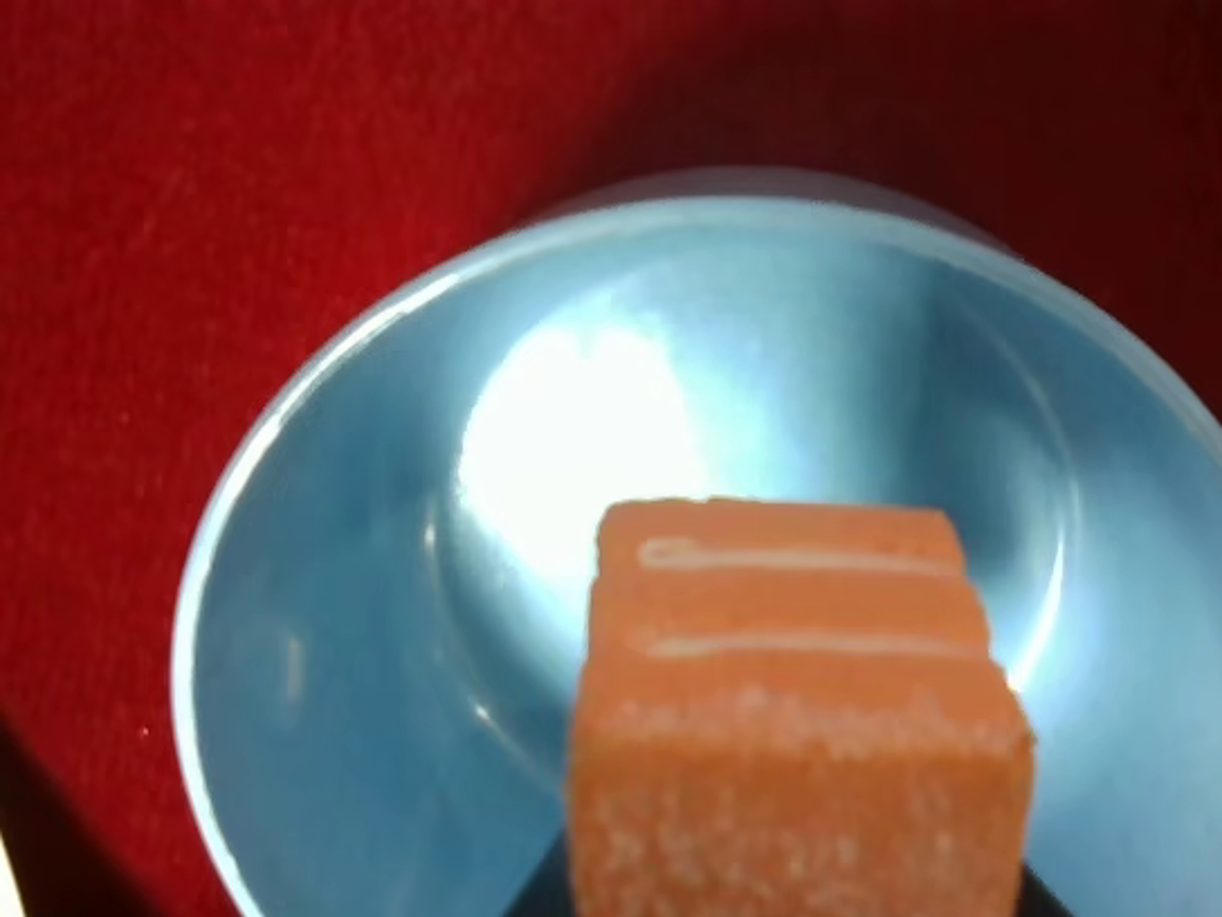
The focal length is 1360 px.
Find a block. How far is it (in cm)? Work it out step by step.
Pixel: (800, 810)
Endpoints: (569, 788), (1029, 788)
Apparent size = 1029 − 569 = 460 px
Real size ≈ 2.6 cm
Distance from the camera = focal length × real size / apparent size = 1360 × 2.6 / 460 = 7.7 cm
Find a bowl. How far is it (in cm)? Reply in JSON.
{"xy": [315, 745], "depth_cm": 16.4}
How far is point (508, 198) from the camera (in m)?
0.179
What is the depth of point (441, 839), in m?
0.182
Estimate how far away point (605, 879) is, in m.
0.079
